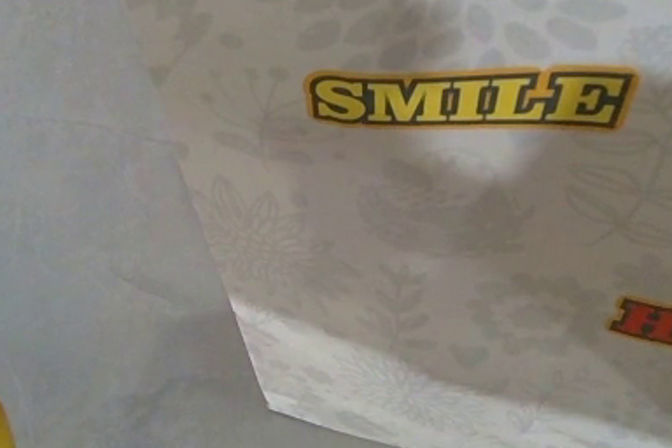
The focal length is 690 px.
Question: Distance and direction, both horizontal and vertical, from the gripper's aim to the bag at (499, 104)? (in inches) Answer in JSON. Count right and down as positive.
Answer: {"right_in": 0.5, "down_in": -1.9}

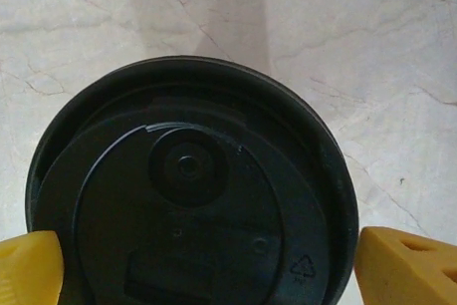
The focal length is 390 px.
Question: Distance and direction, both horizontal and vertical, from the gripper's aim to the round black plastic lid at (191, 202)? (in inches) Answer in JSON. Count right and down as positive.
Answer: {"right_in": -0.1, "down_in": -0.5}

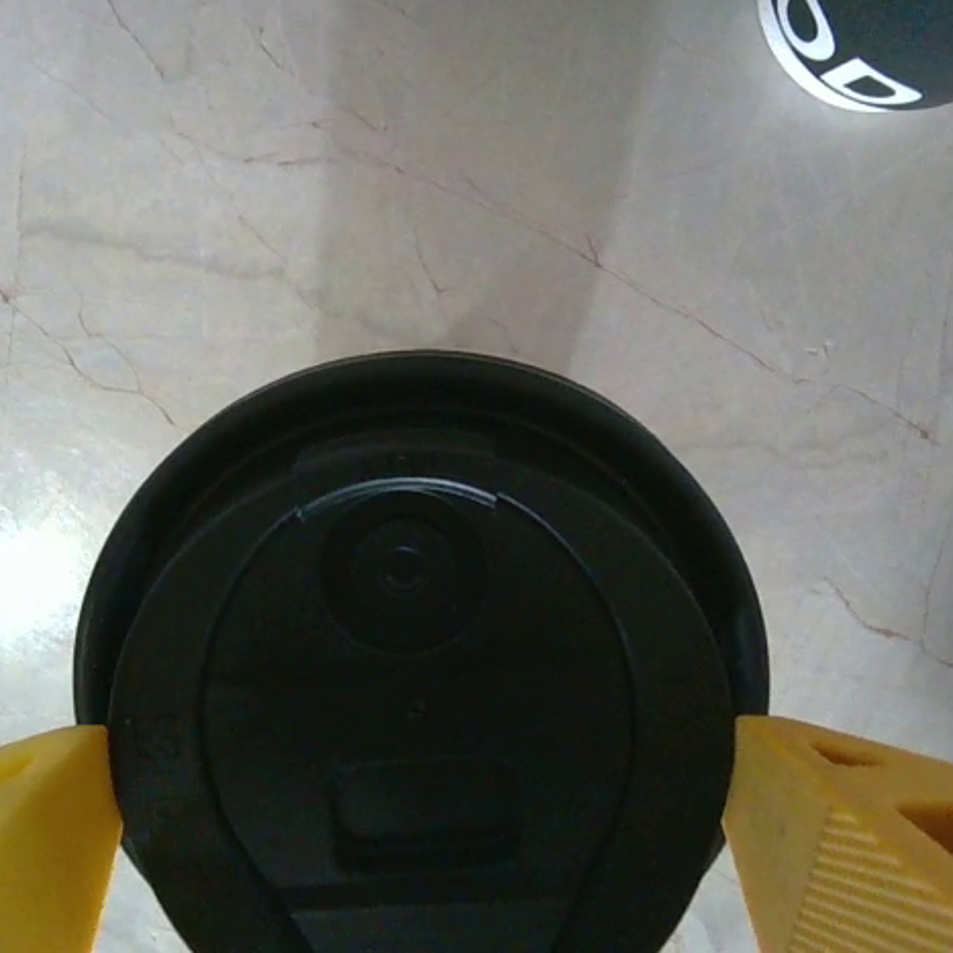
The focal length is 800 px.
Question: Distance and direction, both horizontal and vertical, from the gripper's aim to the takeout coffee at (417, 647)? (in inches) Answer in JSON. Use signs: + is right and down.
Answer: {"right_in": 0.0, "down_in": -0.6}

